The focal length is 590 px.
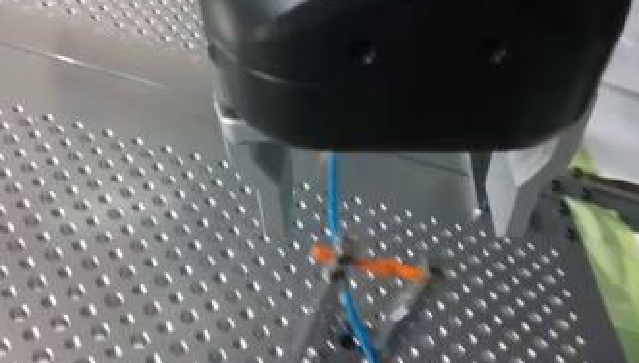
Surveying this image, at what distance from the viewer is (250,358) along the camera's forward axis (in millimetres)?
316

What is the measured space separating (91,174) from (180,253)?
83 millimetres

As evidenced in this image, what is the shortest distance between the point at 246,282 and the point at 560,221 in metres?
0.278

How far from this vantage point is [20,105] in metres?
0.414

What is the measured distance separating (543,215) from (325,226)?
7.77 inches

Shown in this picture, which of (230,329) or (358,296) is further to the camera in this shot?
(358,296)

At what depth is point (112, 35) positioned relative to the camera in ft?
1.657

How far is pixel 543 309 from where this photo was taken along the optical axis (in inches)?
15.78

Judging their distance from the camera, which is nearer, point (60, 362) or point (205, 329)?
point (60, 362)

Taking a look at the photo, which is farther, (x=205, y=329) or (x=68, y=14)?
(x=68, y=14)

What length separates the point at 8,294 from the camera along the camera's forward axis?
1.025 feet

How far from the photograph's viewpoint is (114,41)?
49.9 cm

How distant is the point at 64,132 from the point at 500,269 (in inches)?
12.58

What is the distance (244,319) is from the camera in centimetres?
33.3

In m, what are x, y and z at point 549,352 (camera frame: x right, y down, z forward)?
(0.149, 0.111, 0.372)

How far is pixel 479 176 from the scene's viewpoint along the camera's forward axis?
489mm

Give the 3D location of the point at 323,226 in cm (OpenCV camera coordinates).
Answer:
(0.3, 3.1, 40.3)
